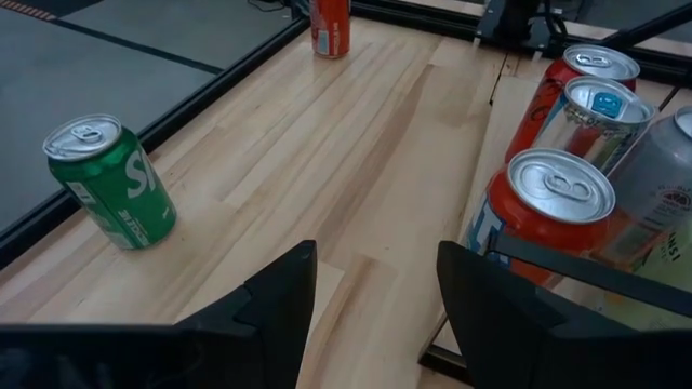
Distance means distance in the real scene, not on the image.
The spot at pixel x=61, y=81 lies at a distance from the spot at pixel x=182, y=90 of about 2.4 ft.
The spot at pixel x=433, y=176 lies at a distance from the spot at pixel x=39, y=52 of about 9.5 ft.
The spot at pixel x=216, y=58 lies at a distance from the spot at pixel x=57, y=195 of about 6.9 ft.
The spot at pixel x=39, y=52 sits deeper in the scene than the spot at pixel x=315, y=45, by 5.3 ft.
